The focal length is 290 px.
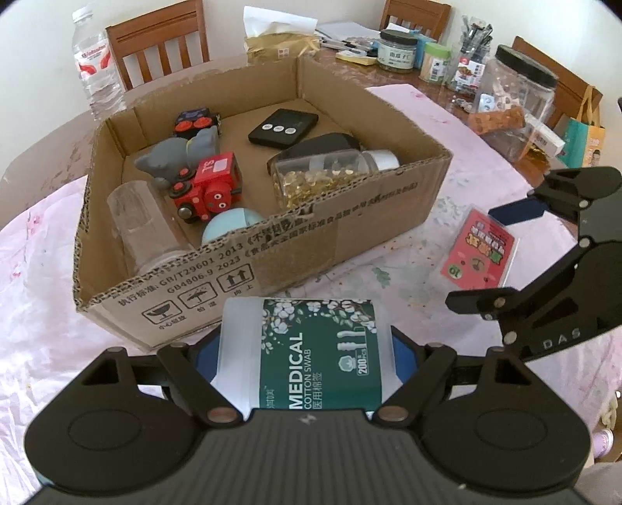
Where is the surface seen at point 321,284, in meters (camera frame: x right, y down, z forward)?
(0.010, 0.016, 0.204)

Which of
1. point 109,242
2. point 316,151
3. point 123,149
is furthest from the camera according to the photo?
point 123,149

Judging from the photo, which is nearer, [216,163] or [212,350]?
[212,350]

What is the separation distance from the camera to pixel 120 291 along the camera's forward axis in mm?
116

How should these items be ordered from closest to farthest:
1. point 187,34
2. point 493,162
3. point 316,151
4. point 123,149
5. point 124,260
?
point 124,260 → point 316,151 → point 123,149 → point 493,162 → point 187,34

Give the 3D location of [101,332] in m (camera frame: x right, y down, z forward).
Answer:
(-0.160, 0.056, 0.178)

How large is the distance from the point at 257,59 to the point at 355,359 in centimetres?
48.7

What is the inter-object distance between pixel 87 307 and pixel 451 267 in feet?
0.727

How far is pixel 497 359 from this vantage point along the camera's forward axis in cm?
7.6

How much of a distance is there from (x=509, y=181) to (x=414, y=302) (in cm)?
21.8

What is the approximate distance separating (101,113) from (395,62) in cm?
50.7

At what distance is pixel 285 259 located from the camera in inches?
6.60

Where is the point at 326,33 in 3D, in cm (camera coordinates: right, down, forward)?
(7.7, -92.8, 91.2)

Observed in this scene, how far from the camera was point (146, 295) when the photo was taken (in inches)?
5.04

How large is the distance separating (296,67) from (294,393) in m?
0.352

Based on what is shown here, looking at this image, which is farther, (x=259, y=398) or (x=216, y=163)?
(x=216, y=163)

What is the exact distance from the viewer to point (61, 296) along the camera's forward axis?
7.52 inches

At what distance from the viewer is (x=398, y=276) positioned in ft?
0.686

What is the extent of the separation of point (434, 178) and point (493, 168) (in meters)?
0.184

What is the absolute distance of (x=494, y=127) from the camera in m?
0.298

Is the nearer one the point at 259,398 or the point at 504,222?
the point at 259,398

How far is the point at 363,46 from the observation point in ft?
1.581

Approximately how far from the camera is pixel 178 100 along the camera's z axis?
0.873 ft
